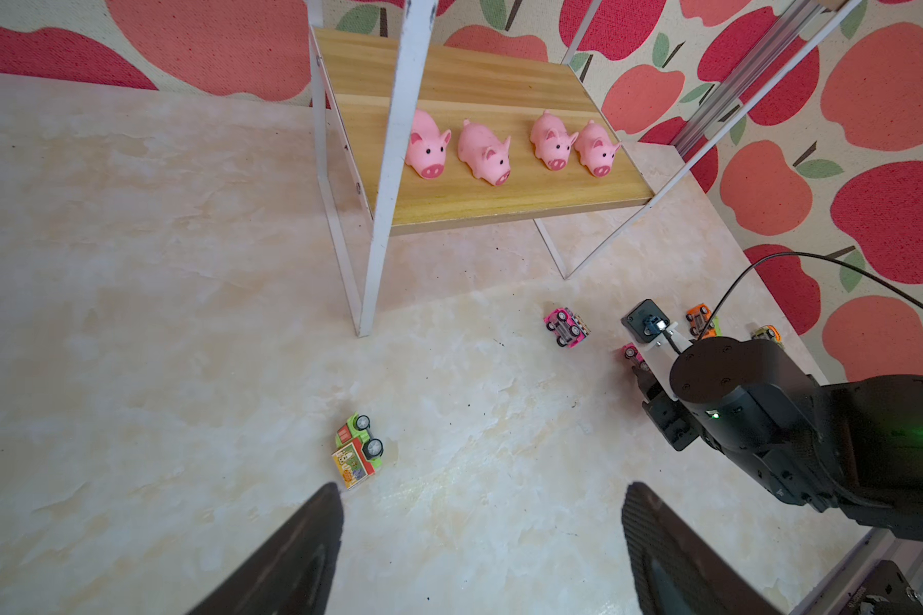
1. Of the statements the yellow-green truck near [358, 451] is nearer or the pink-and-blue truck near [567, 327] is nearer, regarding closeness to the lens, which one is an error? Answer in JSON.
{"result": "the pink-and-blue truck is nearer"}
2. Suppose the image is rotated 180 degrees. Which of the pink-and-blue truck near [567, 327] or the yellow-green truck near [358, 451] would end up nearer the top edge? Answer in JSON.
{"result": "the yellow-green truck"}
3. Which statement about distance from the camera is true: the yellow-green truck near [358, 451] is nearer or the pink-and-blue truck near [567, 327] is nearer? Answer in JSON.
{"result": "the yellow-green truck is nearer"}
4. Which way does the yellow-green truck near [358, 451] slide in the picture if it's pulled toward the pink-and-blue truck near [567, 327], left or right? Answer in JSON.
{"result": "right"}
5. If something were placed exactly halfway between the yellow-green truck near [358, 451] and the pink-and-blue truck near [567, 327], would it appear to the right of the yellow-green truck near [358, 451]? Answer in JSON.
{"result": "yes"}
